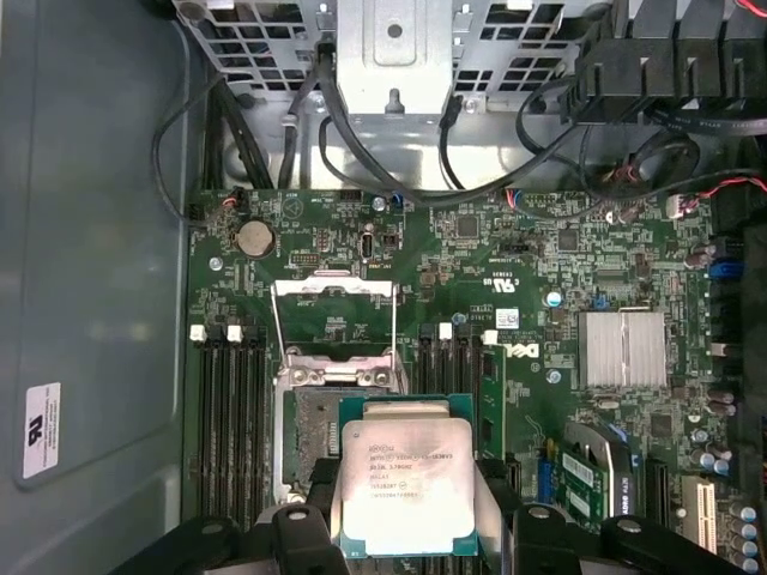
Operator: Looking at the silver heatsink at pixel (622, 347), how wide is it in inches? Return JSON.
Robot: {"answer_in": 1.8}
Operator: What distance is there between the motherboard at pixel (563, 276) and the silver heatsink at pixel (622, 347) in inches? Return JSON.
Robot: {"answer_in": 2.0}
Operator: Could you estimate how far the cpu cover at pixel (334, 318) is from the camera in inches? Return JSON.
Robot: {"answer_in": 10.8}
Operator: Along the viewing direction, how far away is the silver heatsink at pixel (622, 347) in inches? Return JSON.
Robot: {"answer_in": 10.2}
